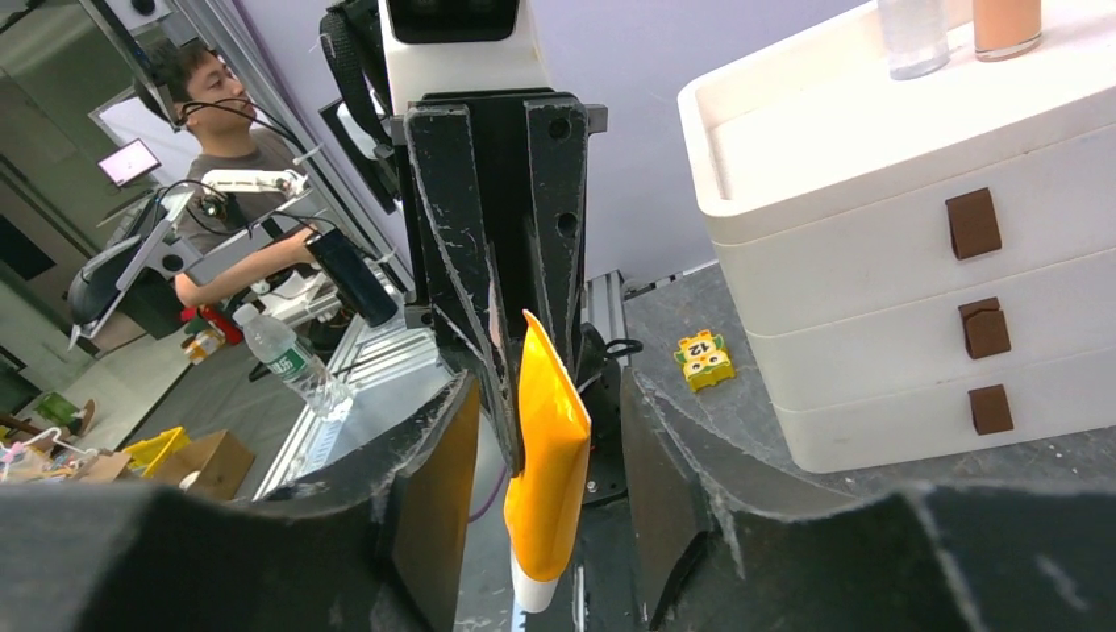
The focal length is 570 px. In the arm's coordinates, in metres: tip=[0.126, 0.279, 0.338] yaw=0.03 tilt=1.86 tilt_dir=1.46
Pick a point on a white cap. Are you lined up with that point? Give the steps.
White cap: at (532, 591)
Spot straight below the gripper: (554, 390)
Offset right in the picture ≈ -0.043 m
Offset up in the picture ≈ -0.004 m
Picture right, in the arm's axes = (cos(yaw), sin(yaw)) = (cos(0.03), sin(0.03)) = (1.000, 0.030)
Picture up, in the arm's axes = (-sin(yaw), cos(yaw)) = (-0.030, 1.000)
Move = offset right × picture right + offset up × picture up = -0.043 × (1.000, 0.030) + (-0.004) × (-0.030, 1.000) = (-0.043, -0.005) m
New position = tip + move = (0.126, 0.279) + (-0.043, -0.005) = (0.083, 0.274) m
Distance to move = √((-0.043)² + (-0.005)²) = 0.043 m
Lined up (within 0.02 m)? 0.043 ≥ 0.02, so no
